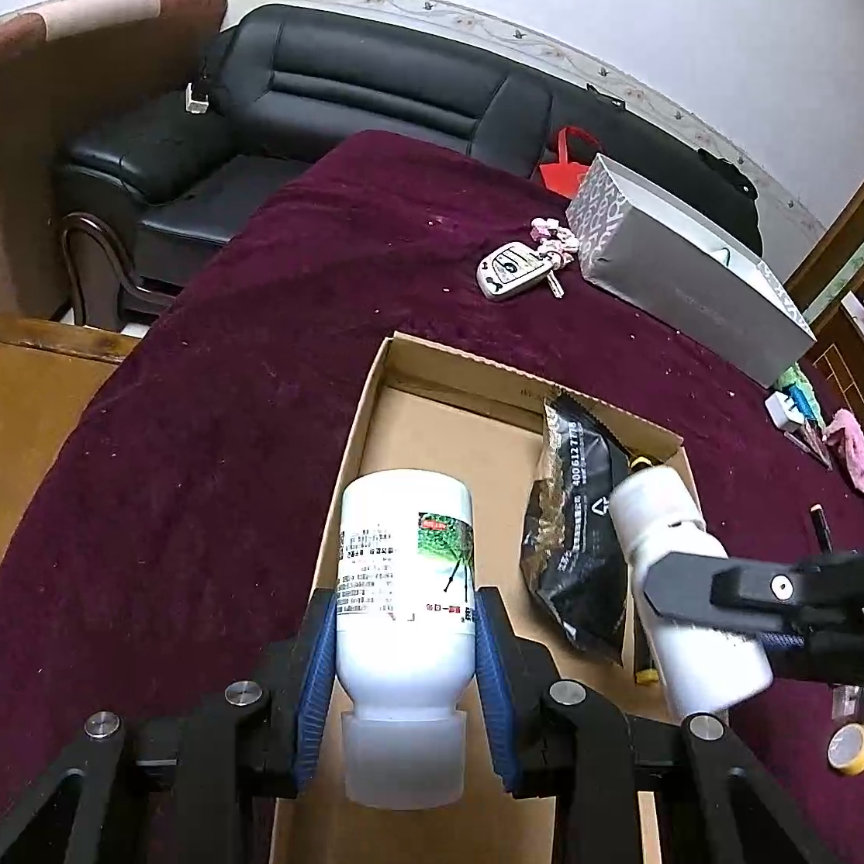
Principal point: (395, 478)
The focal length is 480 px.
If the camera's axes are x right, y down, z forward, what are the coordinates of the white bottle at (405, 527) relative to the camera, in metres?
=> 0.001, 0.011, 0.112
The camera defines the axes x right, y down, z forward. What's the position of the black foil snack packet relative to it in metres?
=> 0.080, 0.037, 0.207
